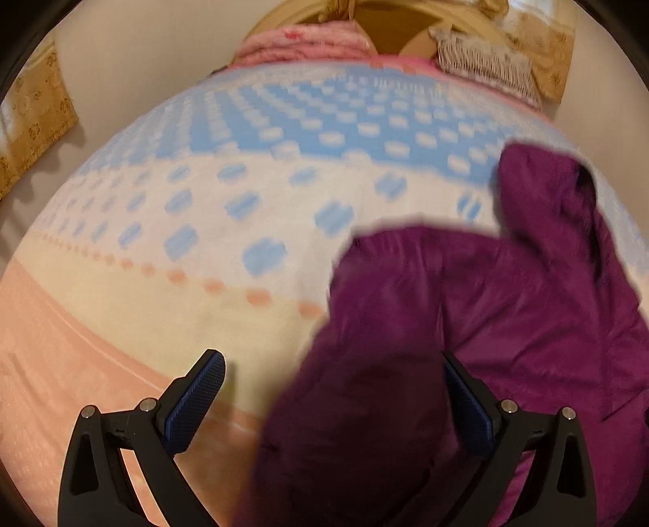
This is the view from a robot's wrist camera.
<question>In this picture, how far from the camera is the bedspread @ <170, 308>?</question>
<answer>about 14 cm</answer>
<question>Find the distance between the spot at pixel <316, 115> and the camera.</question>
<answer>about 29 cm</answer>
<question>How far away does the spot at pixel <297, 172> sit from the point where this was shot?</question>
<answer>about 21 cm</answer>
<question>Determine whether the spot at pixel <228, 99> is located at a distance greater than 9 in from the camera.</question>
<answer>yes</answer>
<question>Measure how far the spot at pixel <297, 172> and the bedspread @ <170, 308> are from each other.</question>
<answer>about 15 cm</answer>
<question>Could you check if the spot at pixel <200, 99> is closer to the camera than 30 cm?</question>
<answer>no</answer>
